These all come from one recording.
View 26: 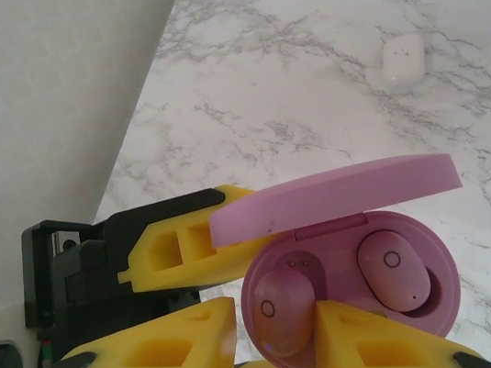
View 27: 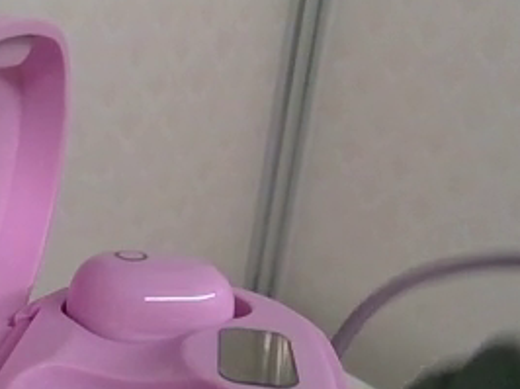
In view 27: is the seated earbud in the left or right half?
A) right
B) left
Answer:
B
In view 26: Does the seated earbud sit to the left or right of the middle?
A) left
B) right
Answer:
B
